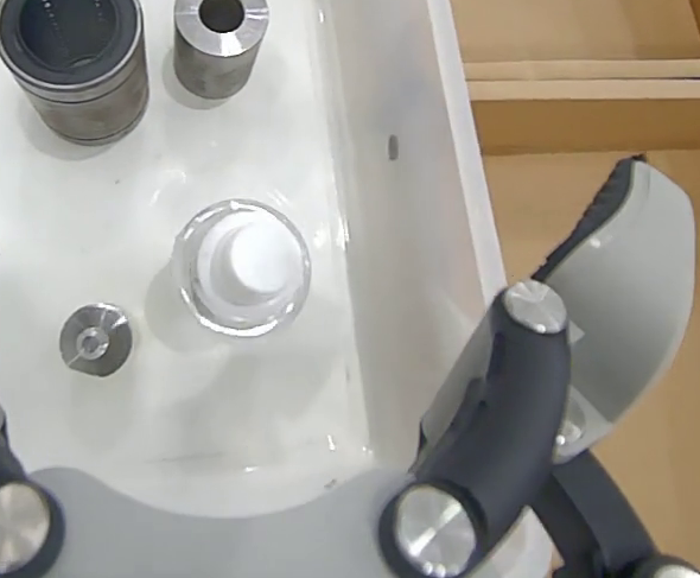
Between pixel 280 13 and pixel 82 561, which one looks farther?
pixel 280 13

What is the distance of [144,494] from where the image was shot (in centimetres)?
24.2

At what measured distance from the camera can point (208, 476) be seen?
24.9 centimetres

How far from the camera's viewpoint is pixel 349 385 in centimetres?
26.7

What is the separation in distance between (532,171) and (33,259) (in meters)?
0.236

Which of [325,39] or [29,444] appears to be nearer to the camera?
[29,444]

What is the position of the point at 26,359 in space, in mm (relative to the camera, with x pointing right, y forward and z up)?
(-133, 227, -31)

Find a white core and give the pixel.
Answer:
(239, 266)

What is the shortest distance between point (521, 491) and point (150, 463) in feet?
0.653

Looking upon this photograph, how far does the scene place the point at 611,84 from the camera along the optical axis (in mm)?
226

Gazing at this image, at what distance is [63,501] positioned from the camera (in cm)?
6.4

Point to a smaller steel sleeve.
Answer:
[220,33]

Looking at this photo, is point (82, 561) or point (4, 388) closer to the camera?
point (82, 561)

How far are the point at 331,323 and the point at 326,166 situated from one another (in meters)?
0.071

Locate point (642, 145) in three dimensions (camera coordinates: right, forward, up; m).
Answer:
(0.147, 0.299, 0.071)

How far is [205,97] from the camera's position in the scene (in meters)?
0.248

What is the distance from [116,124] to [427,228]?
132 millimetres

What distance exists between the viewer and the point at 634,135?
281mm

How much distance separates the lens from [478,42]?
28.6 cm
